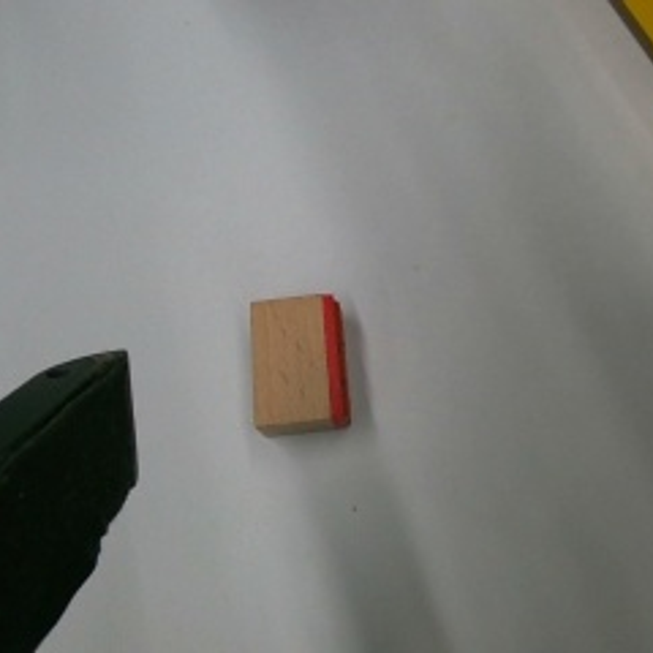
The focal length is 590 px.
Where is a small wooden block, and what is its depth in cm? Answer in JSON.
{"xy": [297, 322], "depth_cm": 16.2}
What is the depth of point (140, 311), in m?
0.18
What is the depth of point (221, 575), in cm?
15.4
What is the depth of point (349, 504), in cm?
15.9
